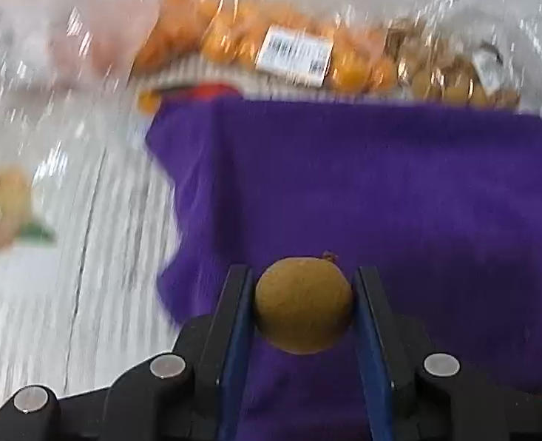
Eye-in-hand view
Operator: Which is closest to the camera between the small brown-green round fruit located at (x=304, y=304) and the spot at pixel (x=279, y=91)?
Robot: Pretty sure it's the small brown-green round fruit located at (x=304, y=304).
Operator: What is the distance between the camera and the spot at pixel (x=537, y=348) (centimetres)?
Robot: It's 23.3 cm away.
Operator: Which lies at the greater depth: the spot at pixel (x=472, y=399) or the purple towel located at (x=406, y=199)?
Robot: The purple towel located at (x=406, y=199).
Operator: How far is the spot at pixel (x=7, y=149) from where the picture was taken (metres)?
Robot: Approximately 0.260 m.
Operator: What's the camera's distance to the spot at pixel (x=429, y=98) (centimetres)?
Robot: Close to 36.5 cm.
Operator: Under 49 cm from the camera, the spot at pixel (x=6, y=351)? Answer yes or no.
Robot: Yes.
